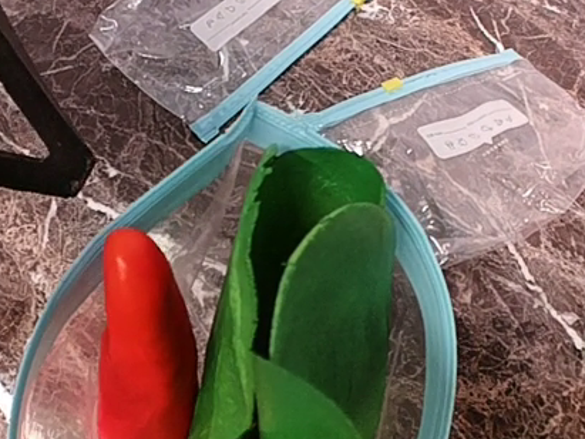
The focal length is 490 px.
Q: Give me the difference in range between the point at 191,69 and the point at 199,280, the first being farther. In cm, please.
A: That's about 6.1 centimeters.
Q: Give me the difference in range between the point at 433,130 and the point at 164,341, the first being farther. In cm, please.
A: That's about 20.4 centimeters.
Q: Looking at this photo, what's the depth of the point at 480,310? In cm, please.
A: 27.0 centimeters, roughly.
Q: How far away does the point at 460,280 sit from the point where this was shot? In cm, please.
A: The point at 460,280 sits about 27.8 centimeters away.
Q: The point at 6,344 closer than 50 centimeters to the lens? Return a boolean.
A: True
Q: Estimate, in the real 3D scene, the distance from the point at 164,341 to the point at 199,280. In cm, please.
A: About 17.0 centimeters apart.
